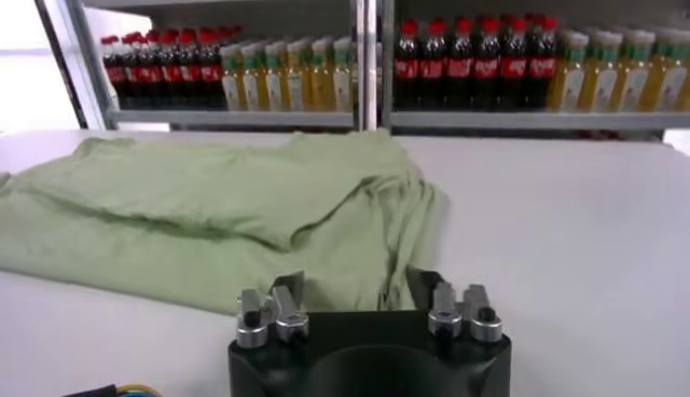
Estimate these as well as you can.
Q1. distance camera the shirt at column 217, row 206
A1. Approximately 38.0 centimetres.

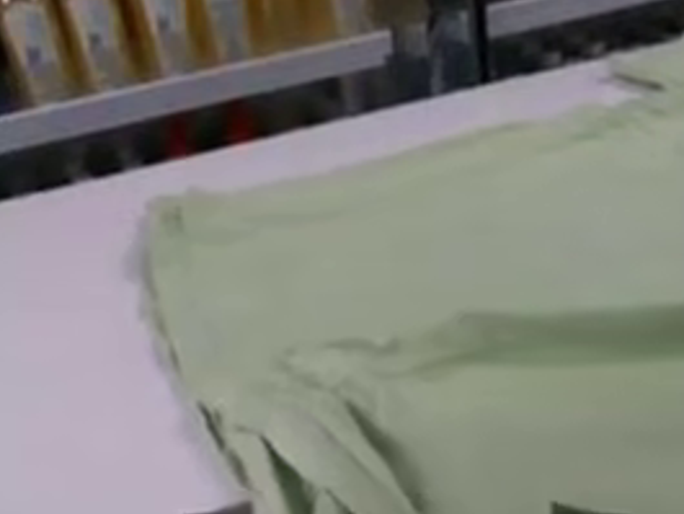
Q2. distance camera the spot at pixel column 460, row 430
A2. Approximately 29.8 centimetres.

